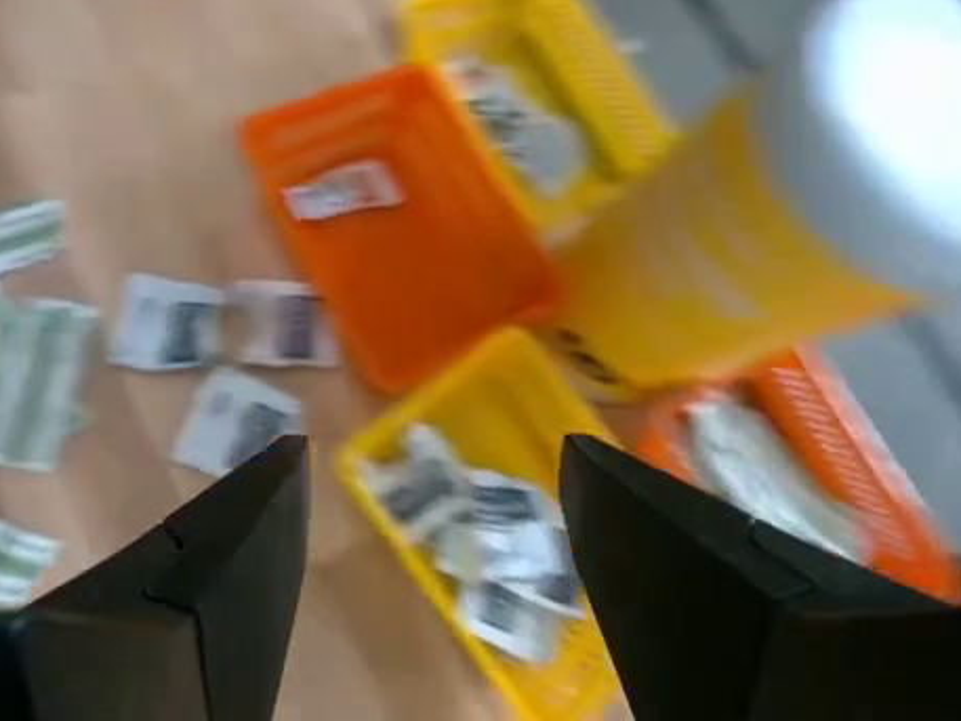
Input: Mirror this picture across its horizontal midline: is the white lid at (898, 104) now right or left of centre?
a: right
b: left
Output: a
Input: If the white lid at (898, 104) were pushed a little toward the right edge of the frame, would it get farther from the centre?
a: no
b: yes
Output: b
